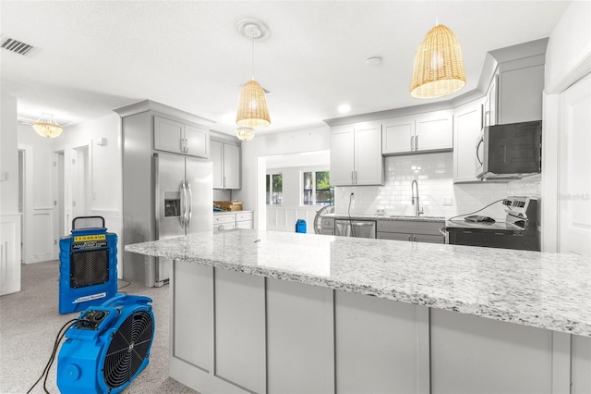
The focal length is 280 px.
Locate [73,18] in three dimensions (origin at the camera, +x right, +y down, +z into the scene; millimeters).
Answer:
(-1655, -1325, 2119)

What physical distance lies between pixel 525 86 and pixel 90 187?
237 inches

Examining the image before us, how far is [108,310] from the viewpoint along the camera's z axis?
173cm

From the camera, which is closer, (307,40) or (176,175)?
(307,40)

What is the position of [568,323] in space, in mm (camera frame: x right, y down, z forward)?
(646, 299, 673)

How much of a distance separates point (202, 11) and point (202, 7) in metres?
0.04

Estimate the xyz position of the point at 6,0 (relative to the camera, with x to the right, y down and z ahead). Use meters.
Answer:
(-1.95, -1.32, 1.92)

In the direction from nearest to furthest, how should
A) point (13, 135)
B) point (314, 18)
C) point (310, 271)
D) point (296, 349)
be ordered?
point (310, 271), point (296, 349), point (314, 18), point (13, 135)

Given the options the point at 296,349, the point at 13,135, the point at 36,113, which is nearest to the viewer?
the point at 296,349

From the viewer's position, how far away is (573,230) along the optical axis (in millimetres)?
2115

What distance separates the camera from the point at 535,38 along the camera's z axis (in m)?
2.37

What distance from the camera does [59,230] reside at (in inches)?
217

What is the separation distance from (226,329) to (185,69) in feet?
8.40

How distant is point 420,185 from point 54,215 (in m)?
6.65

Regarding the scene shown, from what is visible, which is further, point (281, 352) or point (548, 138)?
point (548, 138)

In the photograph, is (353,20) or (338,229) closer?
(353,20)

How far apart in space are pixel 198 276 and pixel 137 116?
10.8 ft

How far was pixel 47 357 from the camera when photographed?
221cm

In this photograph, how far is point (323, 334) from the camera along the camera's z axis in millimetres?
1329

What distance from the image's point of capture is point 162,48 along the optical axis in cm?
252

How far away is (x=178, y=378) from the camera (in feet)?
6.19

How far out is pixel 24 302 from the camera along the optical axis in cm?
333

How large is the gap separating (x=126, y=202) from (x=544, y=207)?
4.97 metres
